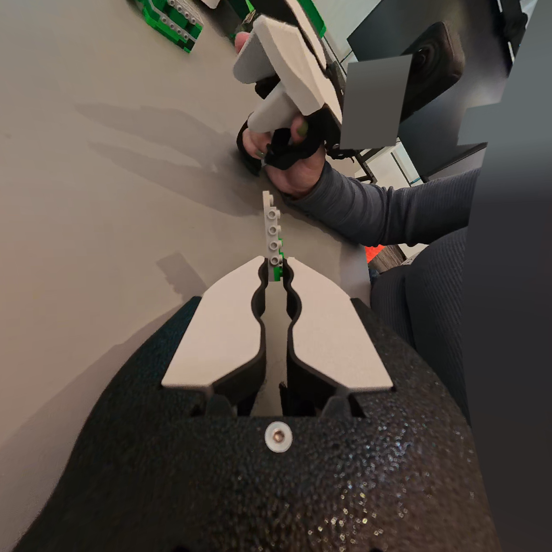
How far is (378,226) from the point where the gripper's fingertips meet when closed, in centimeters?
30.9

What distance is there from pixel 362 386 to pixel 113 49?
278 mm

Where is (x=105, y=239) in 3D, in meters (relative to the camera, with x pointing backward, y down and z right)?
(-0.116, -0.019, -0.086)

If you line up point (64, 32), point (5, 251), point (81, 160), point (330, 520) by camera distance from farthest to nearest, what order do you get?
1. point (64, 32)
2. point (81, 160)
3. point (5, 251)
4. point (330, 520)

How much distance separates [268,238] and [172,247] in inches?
2.47

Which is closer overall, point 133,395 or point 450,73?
point 133,395

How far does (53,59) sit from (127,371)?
19.2 cm

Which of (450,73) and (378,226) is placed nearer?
(450,73)

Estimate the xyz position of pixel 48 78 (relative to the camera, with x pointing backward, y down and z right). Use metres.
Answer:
(-0.130, -0.111, -0.128)

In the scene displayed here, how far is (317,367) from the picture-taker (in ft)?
0.224

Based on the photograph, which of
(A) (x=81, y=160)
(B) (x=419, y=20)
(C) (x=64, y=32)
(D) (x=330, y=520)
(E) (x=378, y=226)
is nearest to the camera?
(D) (x=330, y=520)

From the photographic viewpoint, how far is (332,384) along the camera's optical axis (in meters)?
0.064

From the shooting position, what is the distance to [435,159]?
265.2 cm

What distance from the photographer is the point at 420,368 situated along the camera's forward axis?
6.8 centimetres

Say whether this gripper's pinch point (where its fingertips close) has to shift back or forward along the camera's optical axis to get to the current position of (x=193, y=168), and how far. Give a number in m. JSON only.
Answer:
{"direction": "forward", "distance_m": 0.045}

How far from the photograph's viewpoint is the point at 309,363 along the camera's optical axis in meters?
0.069

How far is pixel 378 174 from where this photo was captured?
408.5 centimetres

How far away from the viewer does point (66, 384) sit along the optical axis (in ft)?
0.280

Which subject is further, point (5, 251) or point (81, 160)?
point (81, 160)

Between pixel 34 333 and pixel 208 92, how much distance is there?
289 mm

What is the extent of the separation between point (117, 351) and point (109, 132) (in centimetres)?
13.4

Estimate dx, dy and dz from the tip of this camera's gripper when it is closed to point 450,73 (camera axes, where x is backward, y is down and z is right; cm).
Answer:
(-3.0, -14.3, 13.1)

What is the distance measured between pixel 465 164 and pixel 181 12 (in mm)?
1221

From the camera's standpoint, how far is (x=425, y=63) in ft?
0.592

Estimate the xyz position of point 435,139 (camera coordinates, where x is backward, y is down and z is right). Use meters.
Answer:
(-2.523, -1.486, 1.733)

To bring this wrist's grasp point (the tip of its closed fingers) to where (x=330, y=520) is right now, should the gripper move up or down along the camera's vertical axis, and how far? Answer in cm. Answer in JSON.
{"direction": "down", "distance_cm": 5.0}

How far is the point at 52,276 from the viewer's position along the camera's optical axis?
9.5 cm
